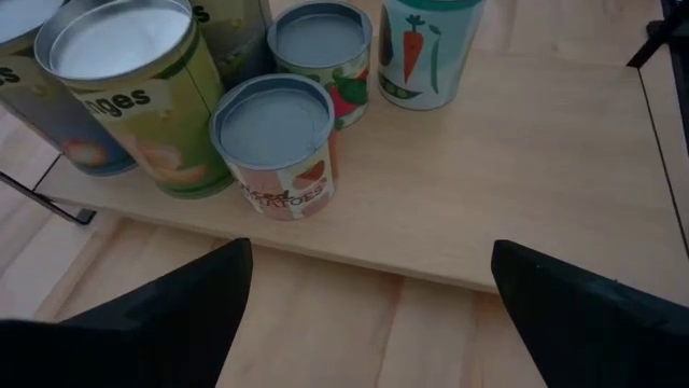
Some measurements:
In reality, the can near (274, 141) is 0.06 m wide.
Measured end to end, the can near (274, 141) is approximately 0.08 m.
